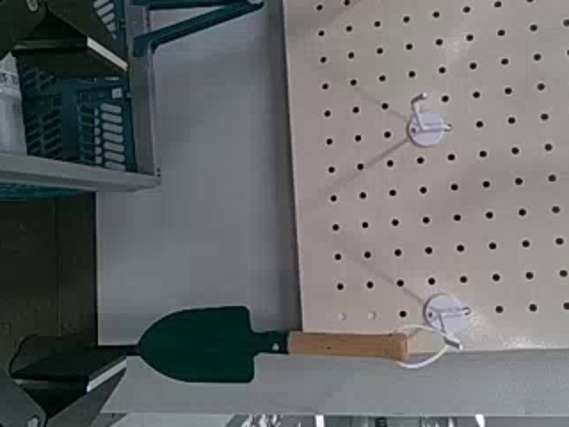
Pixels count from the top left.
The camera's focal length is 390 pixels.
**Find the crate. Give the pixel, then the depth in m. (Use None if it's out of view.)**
(68, 107), 0.376 m

